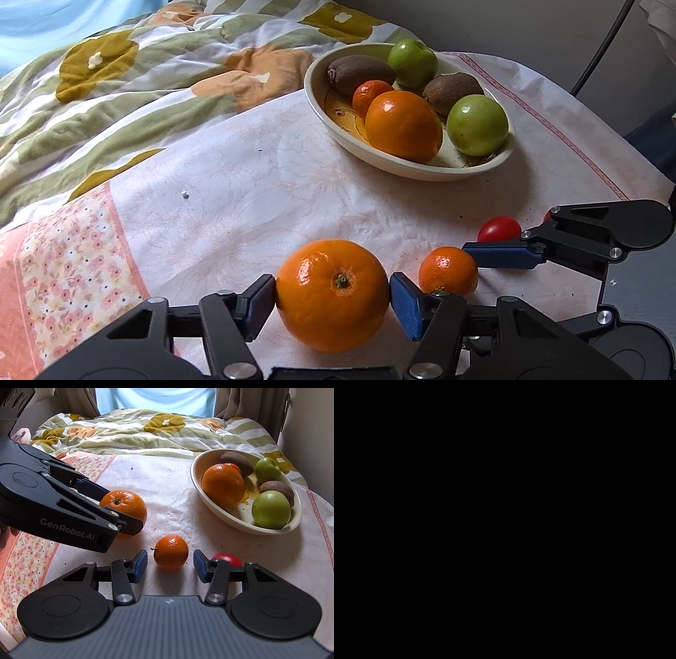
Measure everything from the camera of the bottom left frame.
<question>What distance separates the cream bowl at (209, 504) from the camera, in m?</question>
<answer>0.192 m</answer>
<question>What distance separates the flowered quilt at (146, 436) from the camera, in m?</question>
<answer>0.744 m</answer>
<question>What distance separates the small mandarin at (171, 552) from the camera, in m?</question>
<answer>0.131 m</answer>
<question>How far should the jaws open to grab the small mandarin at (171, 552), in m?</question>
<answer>0.031 m</answer>
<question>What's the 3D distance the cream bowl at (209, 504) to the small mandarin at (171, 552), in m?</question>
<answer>0.090 m</answer>
